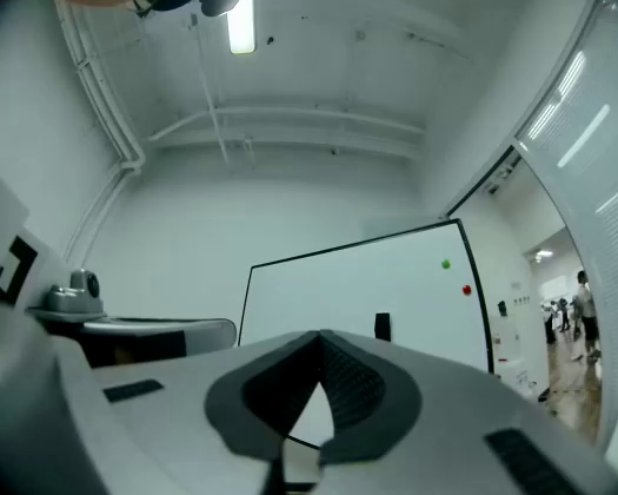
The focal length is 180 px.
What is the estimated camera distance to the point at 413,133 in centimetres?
189.2

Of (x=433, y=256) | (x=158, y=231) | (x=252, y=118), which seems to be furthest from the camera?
(x=252, y=118)

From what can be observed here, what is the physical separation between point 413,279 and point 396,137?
2293 mm

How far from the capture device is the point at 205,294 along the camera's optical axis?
1.43 meters

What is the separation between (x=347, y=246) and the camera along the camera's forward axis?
32.19 inches

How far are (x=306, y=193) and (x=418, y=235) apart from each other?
59.91 inches

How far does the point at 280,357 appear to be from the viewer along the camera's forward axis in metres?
0.07

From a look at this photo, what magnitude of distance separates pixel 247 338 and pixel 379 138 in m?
2.52

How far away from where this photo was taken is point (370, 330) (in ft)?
1.97

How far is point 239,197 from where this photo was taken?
6.152 feet

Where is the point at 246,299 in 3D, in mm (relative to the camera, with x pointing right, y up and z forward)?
(-391, -328, 1073)

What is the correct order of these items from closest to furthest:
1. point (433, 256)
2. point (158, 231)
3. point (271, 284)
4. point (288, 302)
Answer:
point (433, 256)
point (288, 302)
point (271, 284)
point (158, 231)

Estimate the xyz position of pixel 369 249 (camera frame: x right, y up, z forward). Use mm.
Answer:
(261, -9, 749)

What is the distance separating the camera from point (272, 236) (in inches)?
66.96

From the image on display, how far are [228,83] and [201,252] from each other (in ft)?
6.62

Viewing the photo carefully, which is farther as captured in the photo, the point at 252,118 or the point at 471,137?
the point at 252,118

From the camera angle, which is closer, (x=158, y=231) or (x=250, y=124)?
(x=158, y=231)

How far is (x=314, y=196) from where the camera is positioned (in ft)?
6.45

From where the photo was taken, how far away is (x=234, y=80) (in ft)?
5.11

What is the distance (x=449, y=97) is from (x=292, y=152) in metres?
2.08

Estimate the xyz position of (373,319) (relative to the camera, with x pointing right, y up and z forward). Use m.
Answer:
(0.237, -0.271, 0.612)

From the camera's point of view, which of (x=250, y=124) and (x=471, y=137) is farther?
(x=250, y=124)

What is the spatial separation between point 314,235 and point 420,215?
4.623 feet
